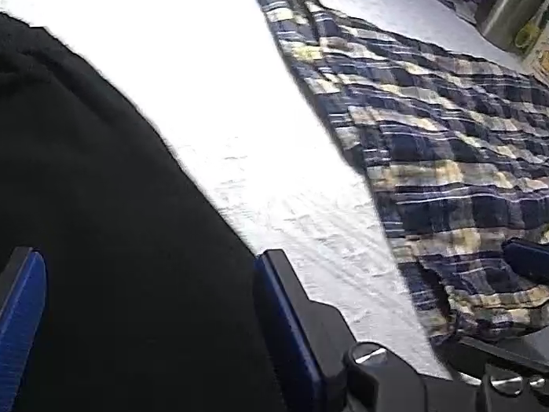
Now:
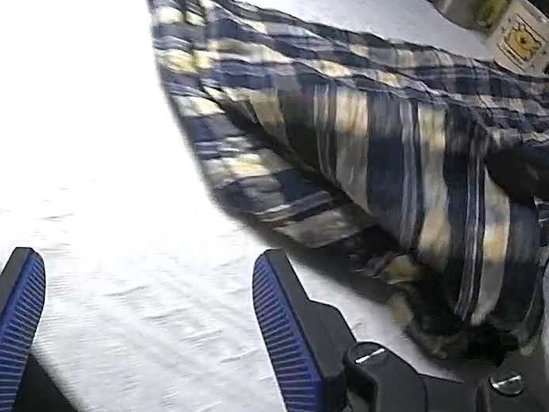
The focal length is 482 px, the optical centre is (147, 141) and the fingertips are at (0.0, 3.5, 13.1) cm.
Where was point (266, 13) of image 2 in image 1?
[355, 21]
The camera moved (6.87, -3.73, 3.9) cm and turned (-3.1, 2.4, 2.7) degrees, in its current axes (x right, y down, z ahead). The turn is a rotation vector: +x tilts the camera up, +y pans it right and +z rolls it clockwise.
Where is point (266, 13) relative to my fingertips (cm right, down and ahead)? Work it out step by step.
Match in image 1: (355, 21)
Lens distortion: too large to triangulate
Depth ≈ 33.5 cm
Right of the camera ≈ 8.7 cm
Down from the camera ≈ -9.3 cm
From the fingertips = (right, down, depth) − fingertips = (8.7, -9.3, 33.5) − (0.0, 3.5, 13.1) = (8.7, -12.8, 20.4) cm
Between the fingers? no
